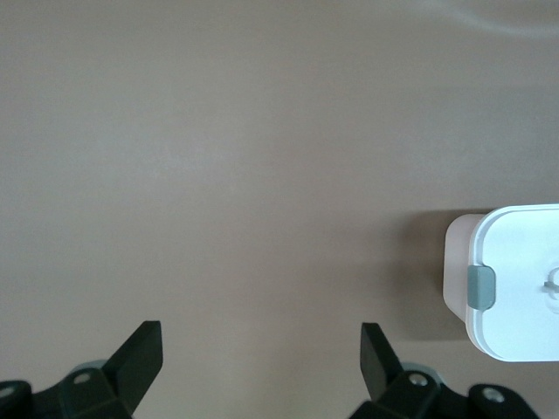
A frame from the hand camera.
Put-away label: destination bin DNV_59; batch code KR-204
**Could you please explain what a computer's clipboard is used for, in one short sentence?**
It temporarily holds copied or cut data so it can be pasted elsewhere.

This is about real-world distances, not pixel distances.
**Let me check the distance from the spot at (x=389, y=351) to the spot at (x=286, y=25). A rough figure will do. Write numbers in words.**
Twenty-five inches.

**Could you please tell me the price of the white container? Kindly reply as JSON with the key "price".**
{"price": "can't tell from the photo"}

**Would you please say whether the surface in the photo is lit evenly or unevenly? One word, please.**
Unevenly

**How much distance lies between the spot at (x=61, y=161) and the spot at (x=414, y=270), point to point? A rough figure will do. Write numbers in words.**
Twenty-eight inches.

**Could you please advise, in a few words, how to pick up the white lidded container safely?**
Grip its sides gently, keeping it level.

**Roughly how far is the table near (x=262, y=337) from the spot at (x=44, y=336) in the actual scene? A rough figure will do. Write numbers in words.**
Seventeen inches.

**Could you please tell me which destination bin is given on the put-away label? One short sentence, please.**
The destination bin is DNV_59.

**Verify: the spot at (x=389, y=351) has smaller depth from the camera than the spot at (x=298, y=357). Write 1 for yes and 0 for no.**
1

